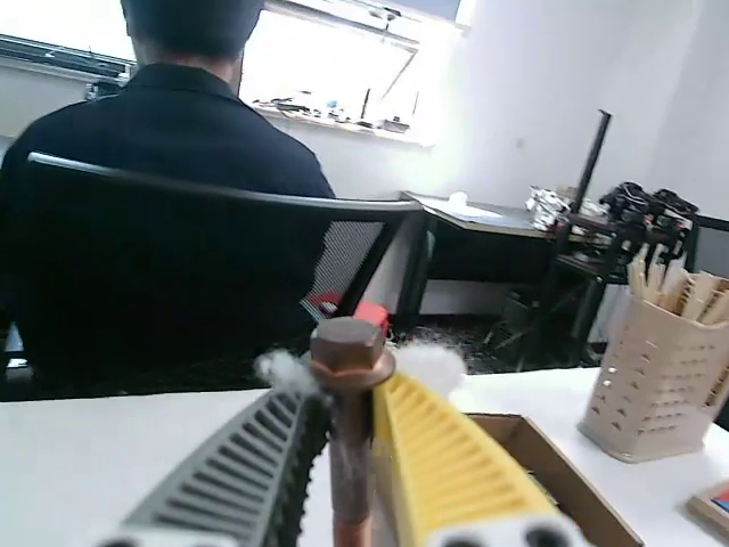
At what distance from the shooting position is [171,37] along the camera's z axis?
2.125 feet

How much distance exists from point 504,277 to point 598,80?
102.3cm

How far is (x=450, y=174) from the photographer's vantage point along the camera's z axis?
7.752 feet

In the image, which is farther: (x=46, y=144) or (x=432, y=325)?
(x=432, y=325)

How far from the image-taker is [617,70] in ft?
7.963

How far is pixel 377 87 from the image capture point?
6.947 feet

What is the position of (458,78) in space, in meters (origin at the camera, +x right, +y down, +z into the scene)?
(0.399, -0.839, 2.213)

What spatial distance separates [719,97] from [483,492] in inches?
121.48

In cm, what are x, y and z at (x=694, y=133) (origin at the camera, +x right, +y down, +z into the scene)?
(161.3, -68.5, 252.6)

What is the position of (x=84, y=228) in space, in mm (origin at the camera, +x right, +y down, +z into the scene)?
(-316, -51, 581)

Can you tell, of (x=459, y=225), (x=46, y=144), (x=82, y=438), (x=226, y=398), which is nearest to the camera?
(x=82, y=438)

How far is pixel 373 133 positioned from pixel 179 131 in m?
1.601

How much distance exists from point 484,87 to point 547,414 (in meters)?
1.969

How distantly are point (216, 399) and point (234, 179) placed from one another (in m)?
0.298

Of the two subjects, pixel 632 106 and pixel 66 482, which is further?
pixel 632 106

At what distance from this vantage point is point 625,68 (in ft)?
7.989

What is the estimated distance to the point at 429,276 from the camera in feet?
7.516

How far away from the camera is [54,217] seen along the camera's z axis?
572mm

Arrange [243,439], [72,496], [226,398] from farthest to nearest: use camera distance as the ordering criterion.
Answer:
[226,398]
[72,496]
[243,439]

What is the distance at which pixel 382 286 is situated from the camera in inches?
92.38

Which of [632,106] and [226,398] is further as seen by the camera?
[632,106]

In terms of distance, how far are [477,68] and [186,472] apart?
2.378 meters

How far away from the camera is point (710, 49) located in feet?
8.102
